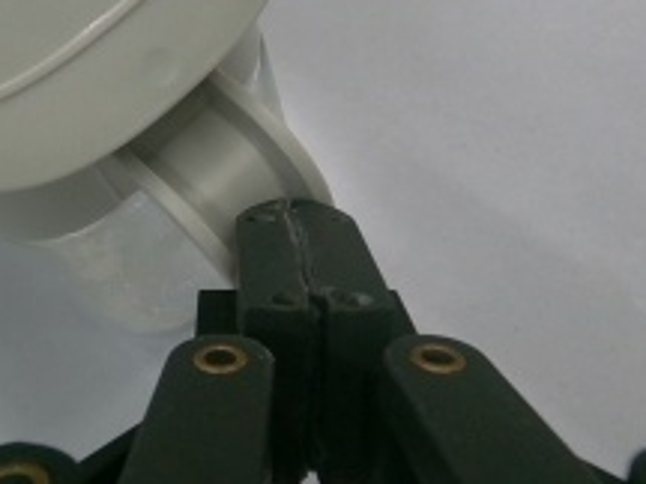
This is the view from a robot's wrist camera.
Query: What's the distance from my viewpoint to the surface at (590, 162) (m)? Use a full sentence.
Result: The distance from the camera to the surface at (590, 162) is 0.188 metres.
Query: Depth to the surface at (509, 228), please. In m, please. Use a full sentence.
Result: The camera is separated from the surface at (509, 228) by 0.182 metres.
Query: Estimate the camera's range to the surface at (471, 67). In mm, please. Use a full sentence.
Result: The surface at (471, 67) sits 206 millimetres from the camera.
